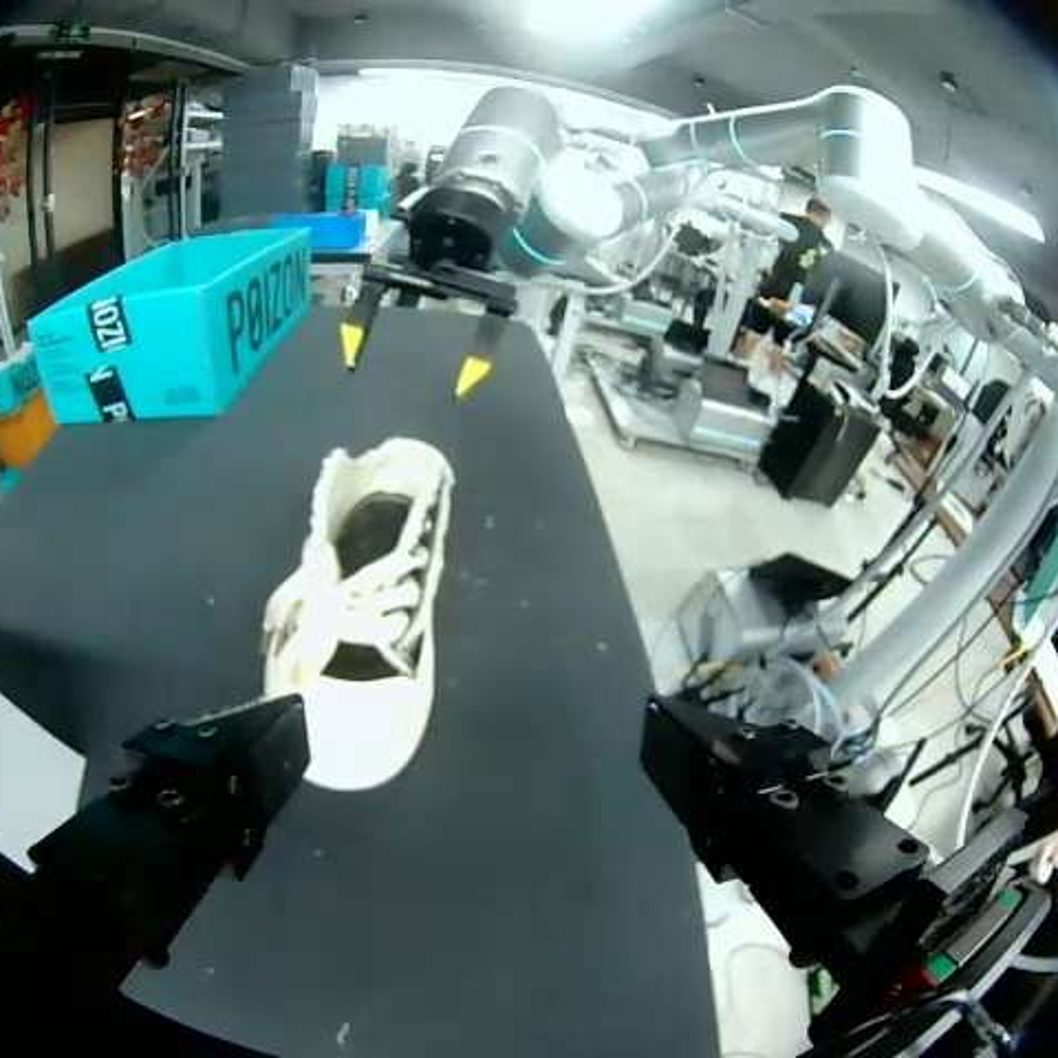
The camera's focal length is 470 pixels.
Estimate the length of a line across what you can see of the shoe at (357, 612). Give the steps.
Actual span ~ 9.4 cm
Endpoints: (266, 604), (433, 619)
Apparent span = sqrt((433 - 266)**2 + (619 - 604)**2) = 168 px
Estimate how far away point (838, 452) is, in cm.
177.6
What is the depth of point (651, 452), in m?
2.02
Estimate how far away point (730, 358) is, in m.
2.16
